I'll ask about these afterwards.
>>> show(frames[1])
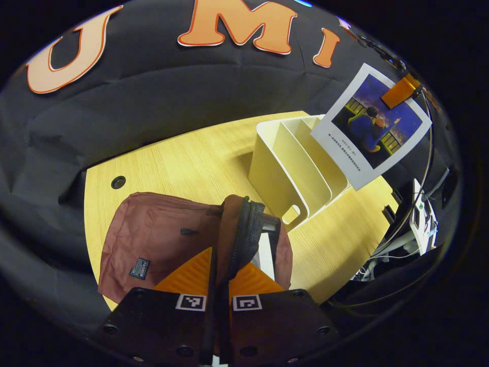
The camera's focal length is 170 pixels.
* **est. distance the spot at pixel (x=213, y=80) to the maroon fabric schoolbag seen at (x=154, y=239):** 50 centimetres
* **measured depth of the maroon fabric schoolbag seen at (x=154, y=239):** 25 centimetres
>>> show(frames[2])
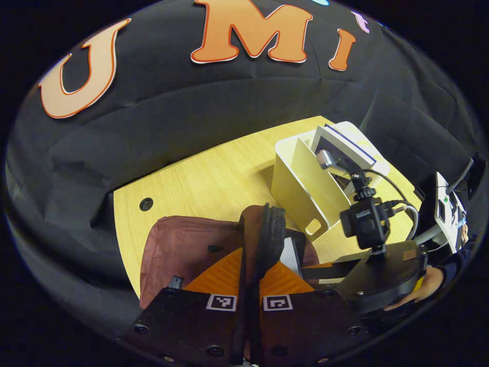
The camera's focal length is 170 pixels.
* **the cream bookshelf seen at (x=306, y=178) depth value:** 44 centimetres
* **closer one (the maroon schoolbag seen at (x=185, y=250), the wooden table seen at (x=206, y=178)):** the maroon schoolbag
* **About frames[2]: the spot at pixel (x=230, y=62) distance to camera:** 30 centimetres
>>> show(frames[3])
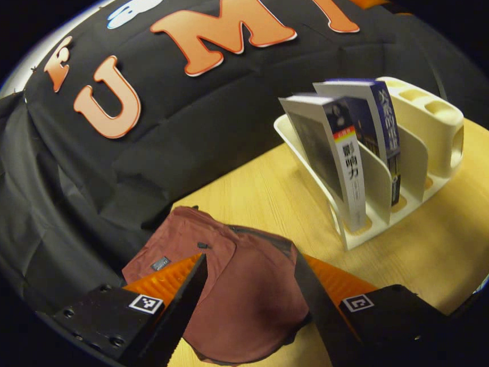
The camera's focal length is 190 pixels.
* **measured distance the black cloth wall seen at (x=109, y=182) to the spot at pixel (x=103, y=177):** 4 centimetres
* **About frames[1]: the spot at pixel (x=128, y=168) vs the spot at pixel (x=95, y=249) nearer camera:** the spot at pixel (x=95, y=249)
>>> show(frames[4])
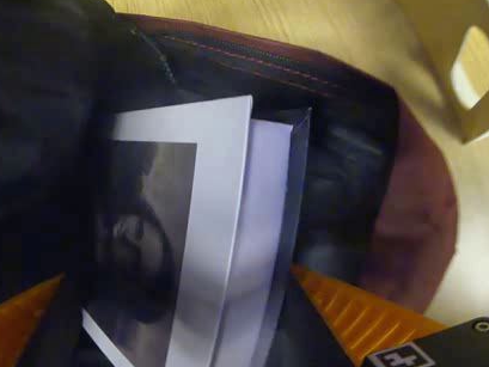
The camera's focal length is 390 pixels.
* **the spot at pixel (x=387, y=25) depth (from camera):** 23 centimetres
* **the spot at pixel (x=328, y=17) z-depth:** 25 centimetres
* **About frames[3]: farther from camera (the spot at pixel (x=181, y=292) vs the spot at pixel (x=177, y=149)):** the spot at pixel (x=177, y=149)
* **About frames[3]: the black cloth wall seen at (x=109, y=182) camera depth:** 64 centimetres
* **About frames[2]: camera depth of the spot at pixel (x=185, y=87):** 33 centimetres
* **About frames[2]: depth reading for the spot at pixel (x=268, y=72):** 38 centimetres
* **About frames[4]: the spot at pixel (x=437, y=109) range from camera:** 23 centimetres
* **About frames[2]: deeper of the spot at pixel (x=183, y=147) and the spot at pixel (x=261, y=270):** the spot at pixel (x=183, y=147)
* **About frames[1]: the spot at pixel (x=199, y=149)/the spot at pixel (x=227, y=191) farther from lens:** the spot at pixel (x=199, y=149)
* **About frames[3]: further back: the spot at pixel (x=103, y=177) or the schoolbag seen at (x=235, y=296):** the spot at pixel (x=103, y=177)
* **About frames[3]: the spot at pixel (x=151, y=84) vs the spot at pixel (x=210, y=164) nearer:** the spot at pixel (x=151, y=84)
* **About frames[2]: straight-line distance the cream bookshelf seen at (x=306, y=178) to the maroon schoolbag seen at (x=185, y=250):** 38 centimetres
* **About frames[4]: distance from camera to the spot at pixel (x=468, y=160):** 22 centimetres
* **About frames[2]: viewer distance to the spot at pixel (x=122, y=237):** 39 centimetres
